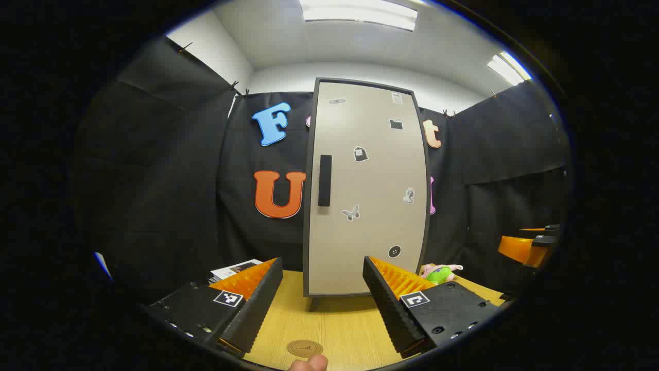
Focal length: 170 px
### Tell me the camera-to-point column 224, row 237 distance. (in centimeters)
78.6 cm.

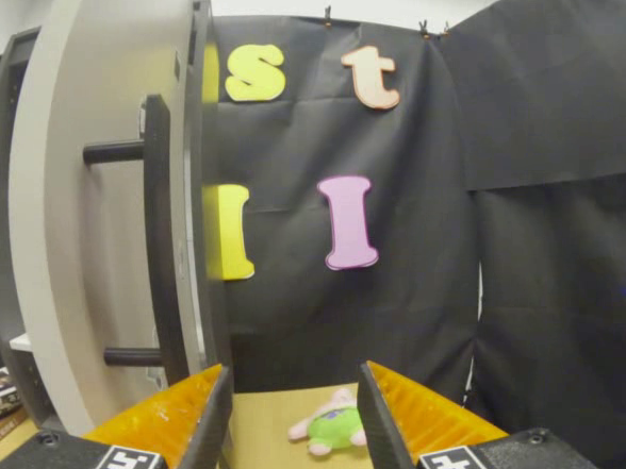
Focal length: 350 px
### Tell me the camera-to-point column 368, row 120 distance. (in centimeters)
103.4 cm.

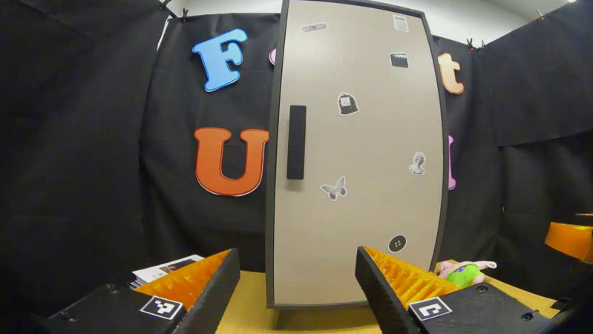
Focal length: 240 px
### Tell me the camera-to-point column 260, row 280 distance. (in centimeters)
75.5 cm.

